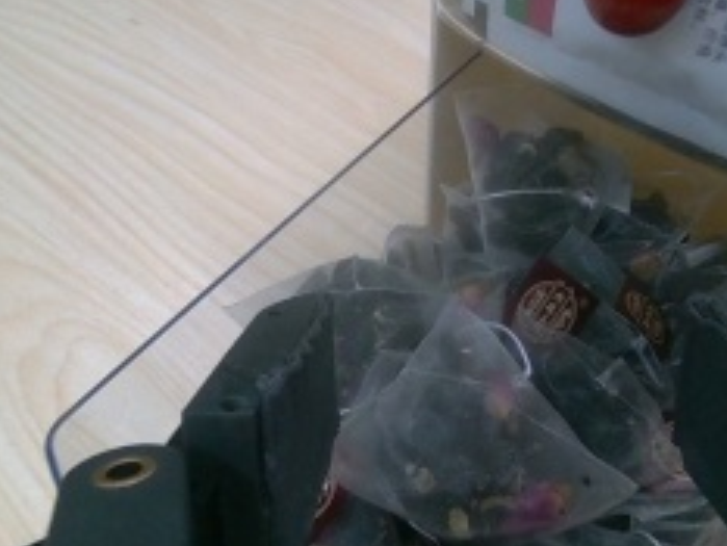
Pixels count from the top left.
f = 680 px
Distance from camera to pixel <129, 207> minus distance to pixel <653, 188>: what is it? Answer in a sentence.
Pixel <129, 207> is more remote from the camera than pixel <653, 188> by 4.3in.
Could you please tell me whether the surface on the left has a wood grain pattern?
Yes, the pale surface on the left has a wood grain pattern.
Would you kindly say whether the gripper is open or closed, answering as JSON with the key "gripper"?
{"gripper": "open"}
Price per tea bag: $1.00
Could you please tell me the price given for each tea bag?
The price given for each tea bag is $1.00.
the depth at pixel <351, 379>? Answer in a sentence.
The z-distance from the camera to pixel <351, 379> is 6.6in.
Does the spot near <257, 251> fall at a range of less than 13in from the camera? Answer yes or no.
Yes.
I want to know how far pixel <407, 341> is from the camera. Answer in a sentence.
The camera sees pixel <407, 341> at a depth of 6.4in.
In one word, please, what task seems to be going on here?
Grasping
